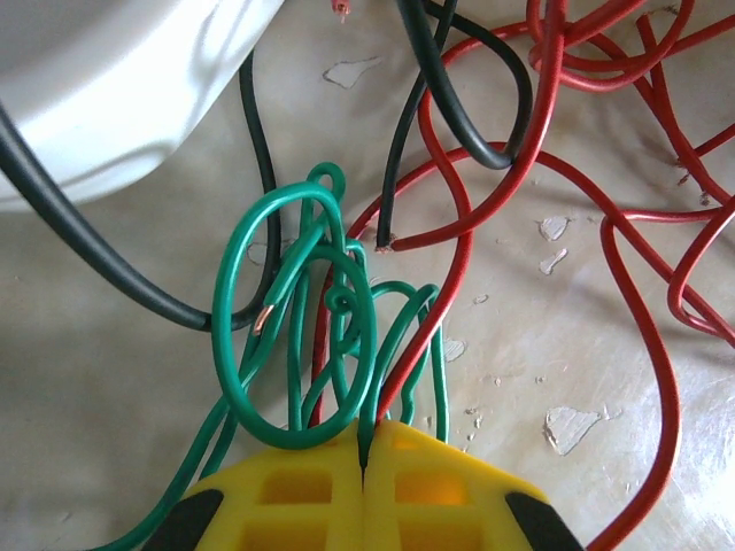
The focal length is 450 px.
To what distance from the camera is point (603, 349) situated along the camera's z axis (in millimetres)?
131

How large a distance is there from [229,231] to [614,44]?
0.123 m

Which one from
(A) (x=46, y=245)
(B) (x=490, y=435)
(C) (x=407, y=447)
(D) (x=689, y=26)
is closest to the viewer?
(C) (x=407, y=447)

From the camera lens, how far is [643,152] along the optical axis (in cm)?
13.9

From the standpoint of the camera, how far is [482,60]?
128 mm

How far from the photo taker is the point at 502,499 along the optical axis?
0.062m

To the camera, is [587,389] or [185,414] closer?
[185,414]

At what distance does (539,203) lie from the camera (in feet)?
0.425

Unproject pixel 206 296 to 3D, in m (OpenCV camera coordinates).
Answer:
(-0.037, 0.004, 0.108)

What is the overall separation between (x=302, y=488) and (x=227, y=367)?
0.024m

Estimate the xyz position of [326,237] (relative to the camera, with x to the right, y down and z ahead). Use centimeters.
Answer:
(-0.7, -0.9, 9.6)

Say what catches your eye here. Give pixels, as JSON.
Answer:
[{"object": "green cable", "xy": [293, 333]}]

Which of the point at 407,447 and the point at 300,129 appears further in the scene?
the point at 300,129

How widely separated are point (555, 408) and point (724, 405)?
0.060m

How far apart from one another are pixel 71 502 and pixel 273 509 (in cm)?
6.7

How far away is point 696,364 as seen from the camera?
0.138 meters

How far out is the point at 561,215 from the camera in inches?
5.15

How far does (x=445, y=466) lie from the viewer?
0.072m
